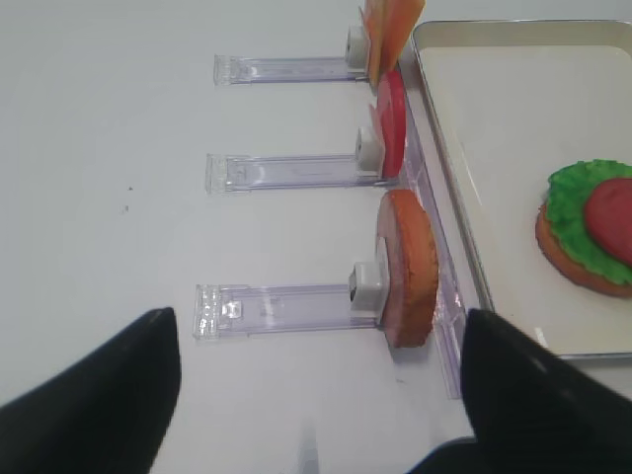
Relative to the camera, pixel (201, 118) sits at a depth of 16 inches.
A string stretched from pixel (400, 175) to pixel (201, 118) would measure 7 inches.
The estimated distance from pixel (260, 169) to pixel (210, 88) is 4 inches.
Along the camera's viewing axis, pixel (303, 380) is 12 inches out.
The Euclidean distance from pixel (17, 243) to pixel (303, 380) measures 9 inches.
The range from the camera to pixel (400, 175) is 15 inches.
